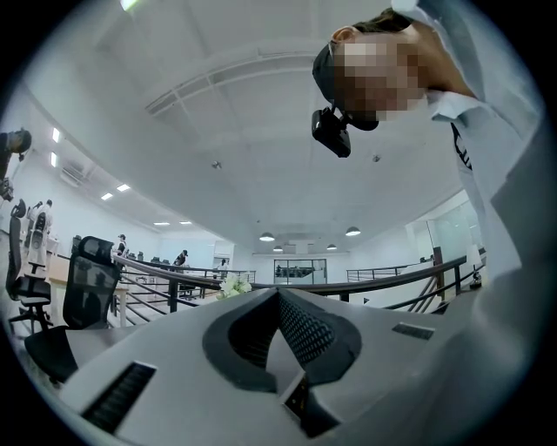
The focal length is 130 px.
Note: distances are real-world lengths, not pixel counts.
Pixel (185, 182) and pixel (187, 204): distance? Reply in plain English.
I get 0.50 meters.
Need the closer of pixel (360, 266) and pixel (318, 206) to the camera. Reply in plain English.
Should be pixel (318, 206).
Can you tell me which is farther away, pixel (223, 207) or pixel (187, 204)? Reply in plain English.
Pixel (223, 207) is the more distant one.
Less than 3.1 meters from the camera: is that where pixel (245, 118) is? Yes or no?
yes
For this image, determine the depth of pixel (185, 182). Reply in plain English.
Roughly 2.52 meters.
